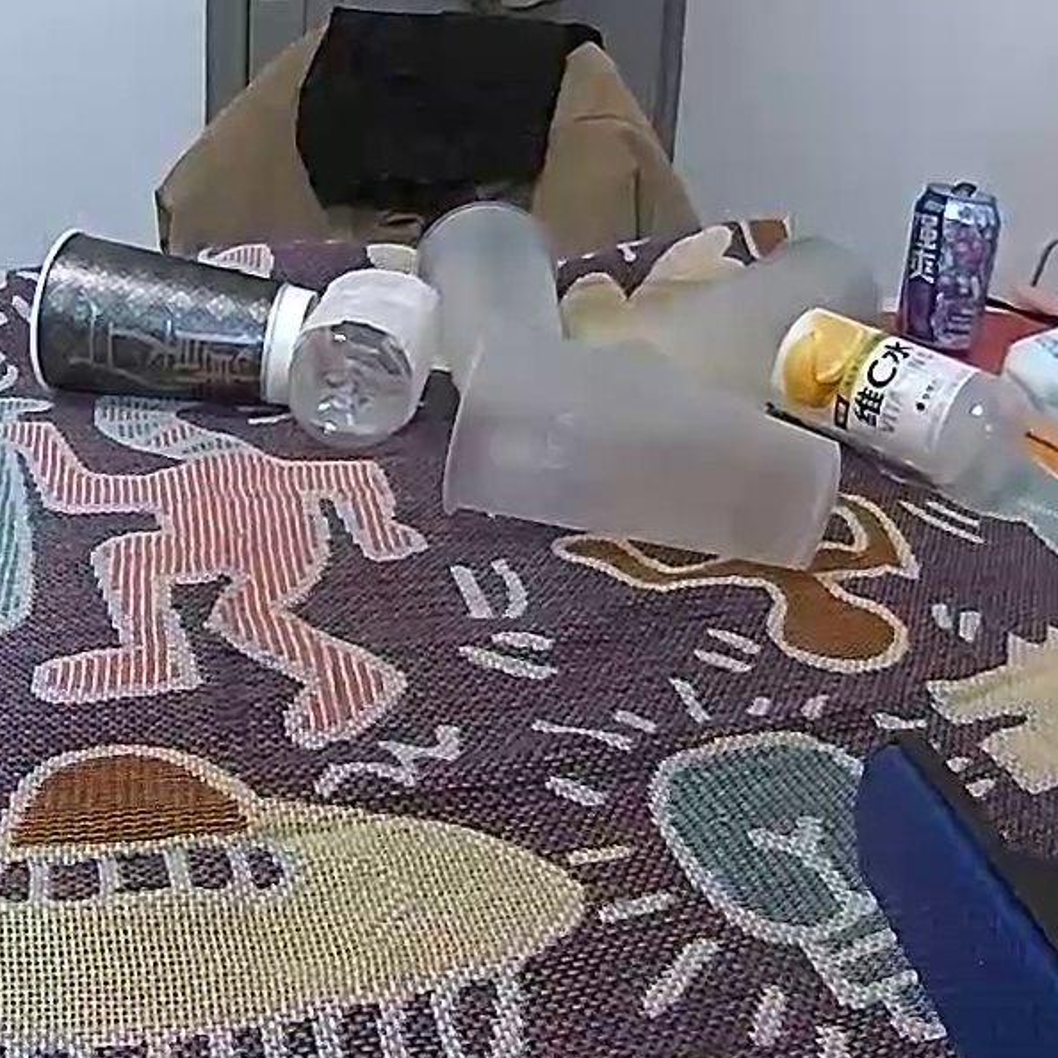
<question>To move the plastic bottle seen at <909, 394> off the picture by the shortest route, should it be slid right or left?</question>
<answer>right</answer>
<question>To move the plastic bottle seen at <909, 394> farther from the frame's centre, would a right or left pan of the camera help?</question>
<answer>left</answer>
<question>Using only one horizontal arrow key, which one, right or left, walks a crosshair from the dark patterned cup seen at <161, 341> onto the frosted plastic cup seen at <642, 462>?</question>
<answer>right</answer>
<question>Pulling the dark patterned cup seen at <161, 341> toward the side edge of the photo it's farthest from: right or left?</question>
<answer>right</answer>
